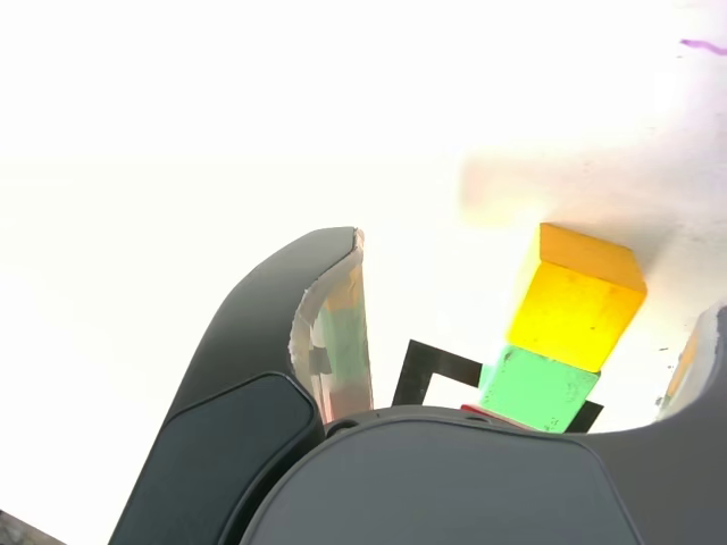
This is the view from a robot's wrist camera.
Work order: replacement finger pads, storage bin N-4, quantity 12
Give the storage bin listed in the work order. Bin N-4
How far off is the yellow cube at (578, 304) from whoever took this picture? ~166 millimeters
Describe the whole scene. A dark grey gripper with clear-looking pads on its fingers reaches over a bright, overexposed white surface. A yellow block and a green block sit in a line between the fingers, with a sliver of something red beside the green one. Black markings show on the surface near the blocks, and there is a short purple mark at the upper right.
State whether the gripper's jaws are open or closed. The gripper's jaws are open.
